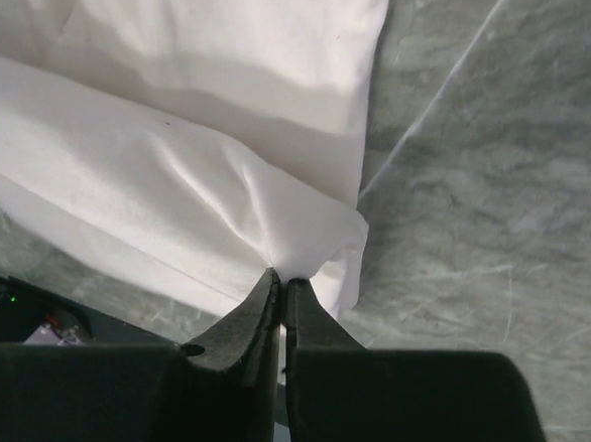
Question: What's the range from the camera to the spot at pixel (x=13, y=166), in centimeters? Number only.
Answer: 19.5

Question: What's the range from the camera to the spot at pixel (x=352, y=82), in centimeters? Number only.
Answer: 15.6

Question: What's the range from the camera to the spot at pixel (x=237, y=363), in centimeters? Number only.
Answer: 6.2

